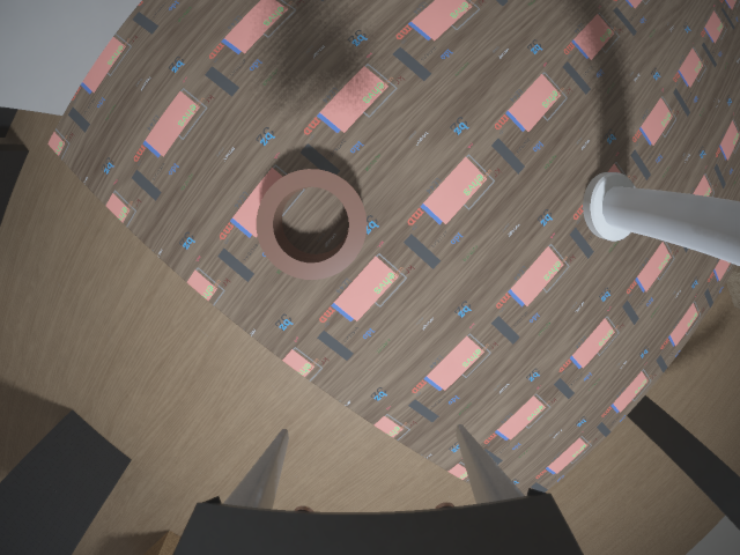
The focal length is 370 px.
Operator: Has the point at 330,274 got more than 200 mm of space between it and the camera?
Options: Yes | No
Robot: Yes
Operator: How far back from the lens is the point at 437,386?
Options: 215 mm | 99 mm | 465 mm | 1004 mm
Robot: 465 mm
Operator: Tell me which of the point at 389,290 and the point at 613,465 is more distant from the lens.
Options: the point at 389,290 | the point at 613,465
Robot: the point at 613,465
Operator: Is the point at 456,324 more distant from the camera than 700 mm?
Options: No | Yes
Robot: No
